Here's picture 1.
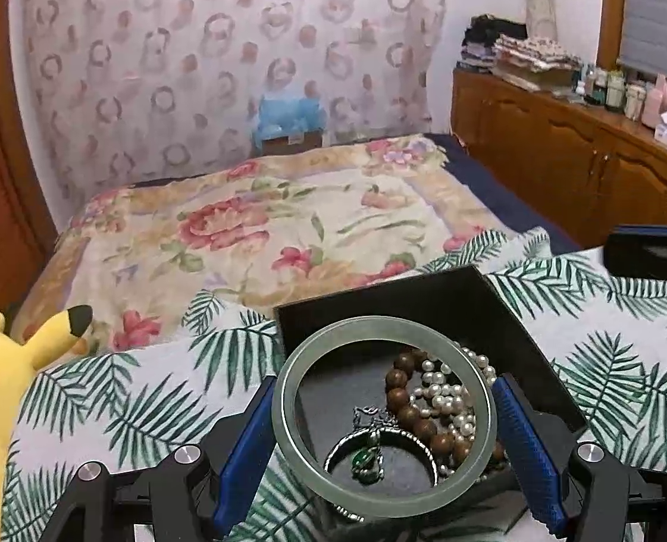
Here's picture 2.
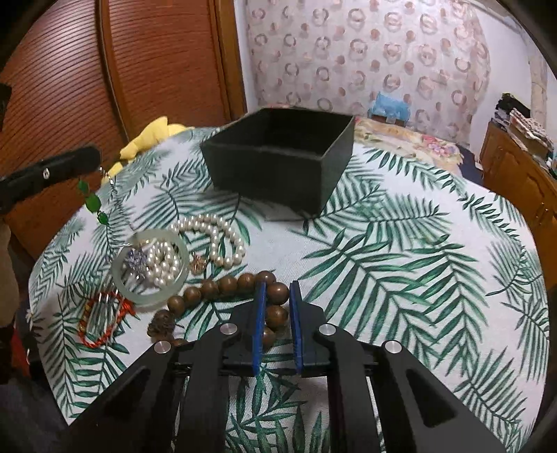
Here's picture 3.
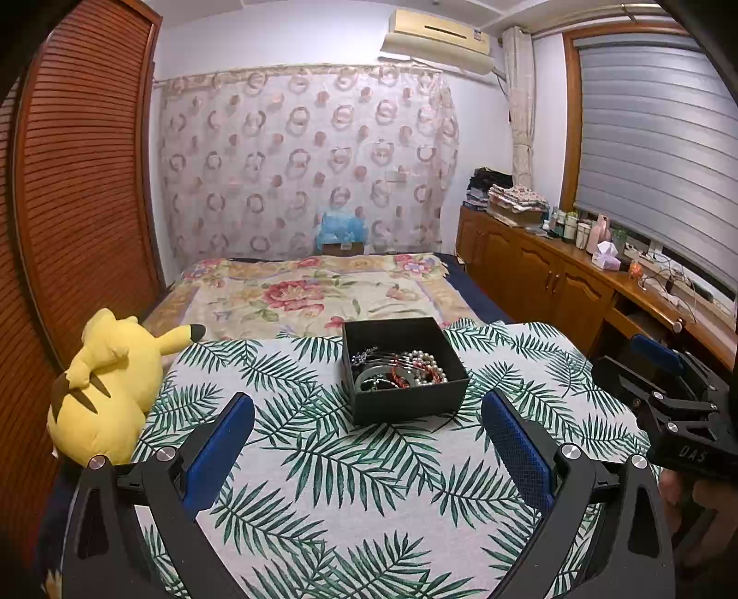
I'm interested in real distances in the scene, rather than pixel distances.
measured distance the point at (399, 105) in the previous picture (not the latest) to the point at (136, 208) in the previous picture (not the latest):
202 centimetres.
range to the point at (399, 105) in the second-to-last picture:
139 centimetres.
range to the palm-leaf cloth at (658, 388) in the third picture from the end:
18 centimetres.
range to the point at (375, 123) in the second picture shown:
109 centimetres.
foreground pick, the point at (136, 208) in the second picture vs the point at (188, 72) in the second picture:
The point at (136, 208) in the second picture.
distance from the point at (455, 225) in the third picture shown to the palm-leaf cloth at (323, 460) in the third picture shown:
233 centimetres.
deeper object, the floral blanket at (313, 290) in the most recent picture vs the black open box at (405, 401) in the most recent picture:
The floral blanket.
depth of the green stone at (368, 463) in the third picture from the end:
18 centimetres.
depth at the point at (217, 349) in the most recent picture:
40 centimetres.
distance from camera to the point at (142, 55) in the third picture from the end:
144 centimetres.
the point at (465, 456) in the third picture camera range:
26 centimetres.
